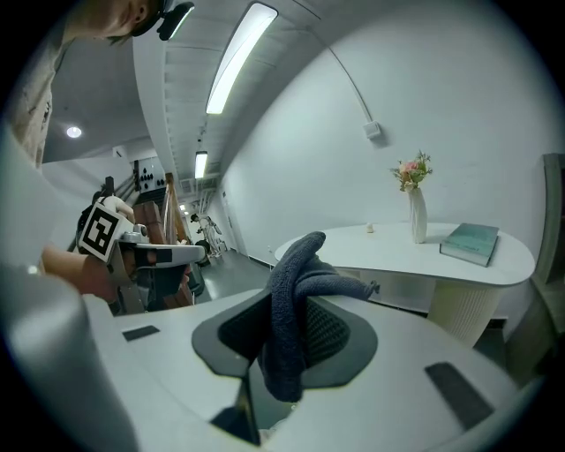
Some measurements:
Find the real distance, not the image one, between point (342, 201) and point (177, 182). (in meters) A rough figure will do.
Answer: Straight line: 3.72 m.
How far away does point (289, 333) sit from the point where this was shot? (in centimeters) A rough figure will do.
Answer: About 8 cm from the camera.
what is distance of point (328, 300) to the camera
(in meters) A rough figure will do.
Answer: Maybe 0.08 m.
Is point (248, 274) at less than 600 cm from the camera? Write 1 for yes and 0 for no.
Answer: 1
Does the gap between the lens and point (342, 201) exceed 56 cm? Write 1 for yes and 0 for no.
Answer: 1
